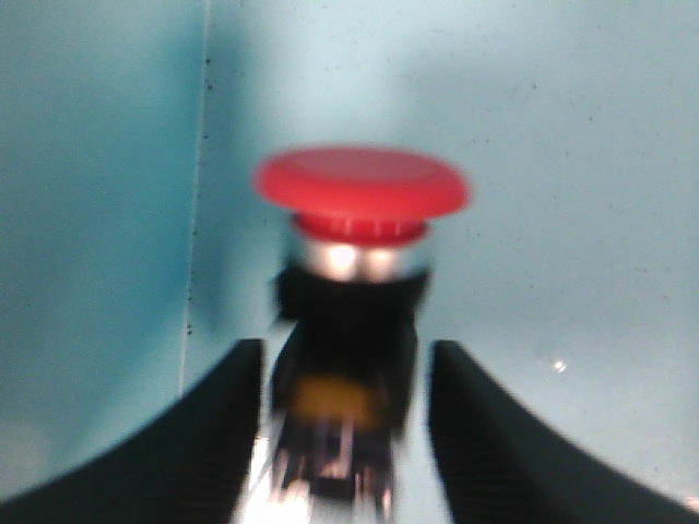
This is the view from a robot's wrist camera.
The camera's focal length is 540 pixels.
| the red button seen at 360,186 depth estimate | 0.14 m. |
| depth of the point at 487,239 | 0.17 m. |
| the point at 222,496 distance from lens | 0.08 m. |
